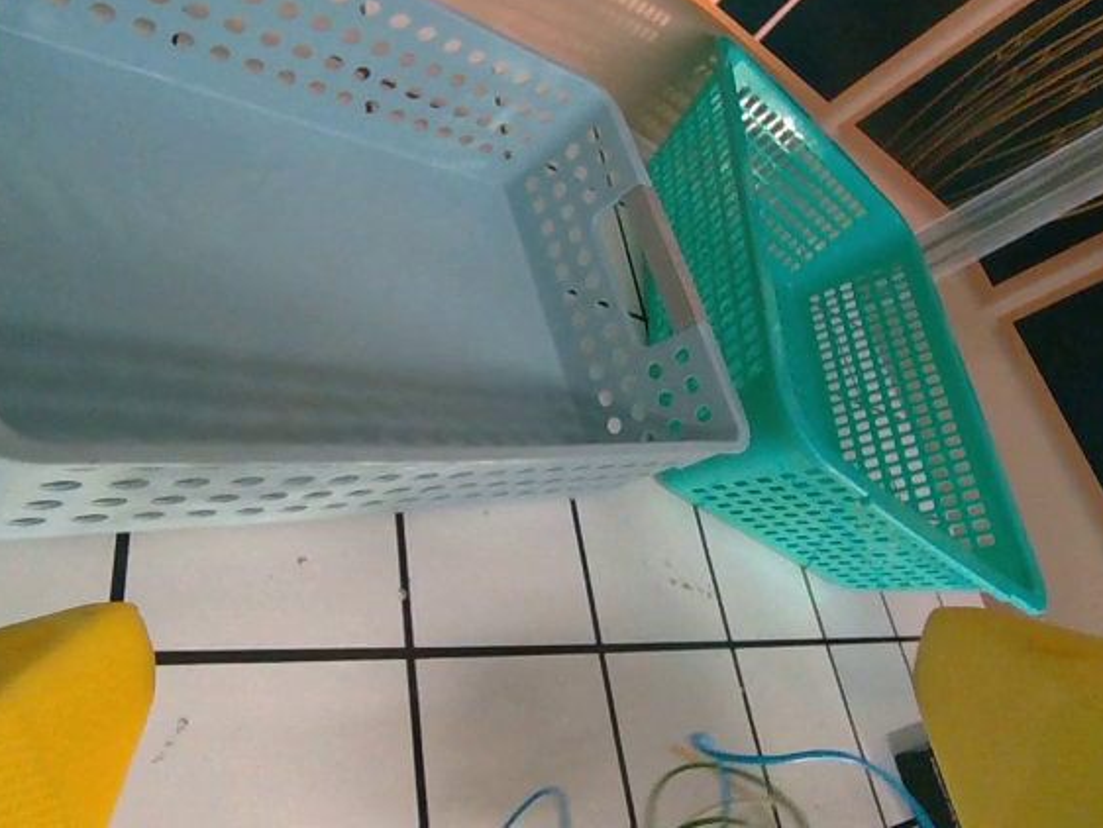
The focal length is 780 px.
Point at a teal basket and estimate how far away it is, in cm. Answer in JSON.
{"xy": [874, 513], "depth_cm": 34.7}
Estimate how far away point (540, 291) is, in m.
0.42
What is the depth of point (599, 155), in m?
0.41
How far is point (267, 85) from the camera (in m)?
0.34
